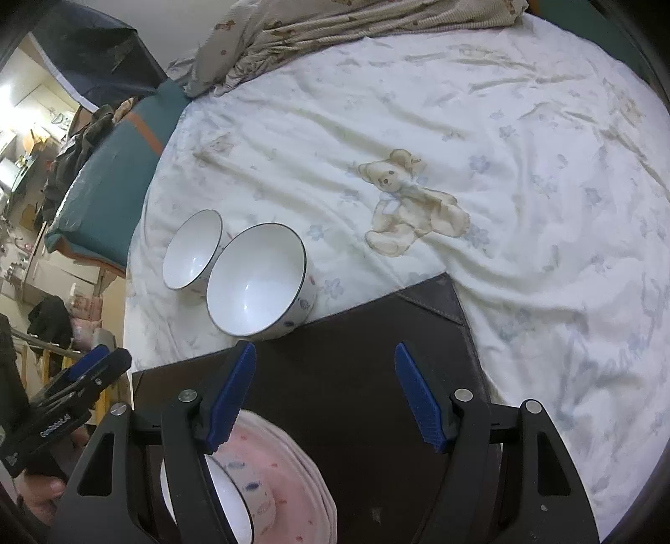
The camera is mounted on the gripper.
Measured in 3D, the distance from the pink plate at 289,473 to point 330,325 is 5.5 in.
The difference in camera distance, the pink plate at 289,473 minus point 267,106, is -11.4 in.
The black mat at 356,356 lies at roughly 8.4 in from the camera.
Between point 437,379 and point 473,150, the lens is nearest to point 437,379.
